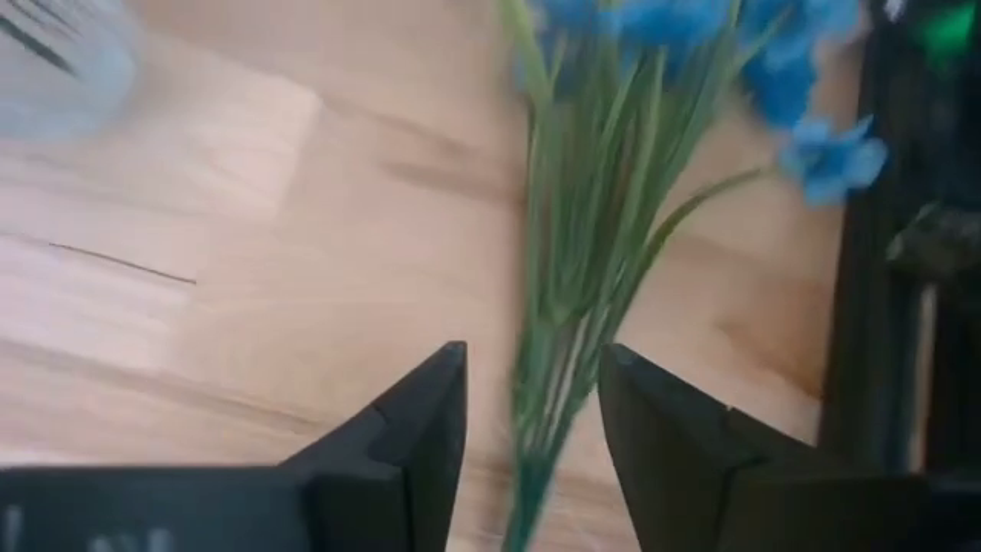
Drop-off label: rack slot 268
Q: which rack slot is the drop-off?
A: slot 268
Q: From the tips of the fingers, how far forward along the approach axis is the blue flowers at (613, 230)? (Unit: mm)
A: I'd say 61 millimeters.
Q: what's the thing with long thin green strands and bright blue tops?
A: a bunch of blue flowers
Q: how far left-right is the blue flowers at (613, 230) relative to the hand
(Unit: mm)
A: It comes to 30 millimeters to the right.
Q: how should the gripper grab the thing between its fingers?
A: Close gently around the gathered lower stems so they don't get crushed.
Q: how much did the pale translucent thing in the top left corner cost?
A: Can't tell its price from a photo.
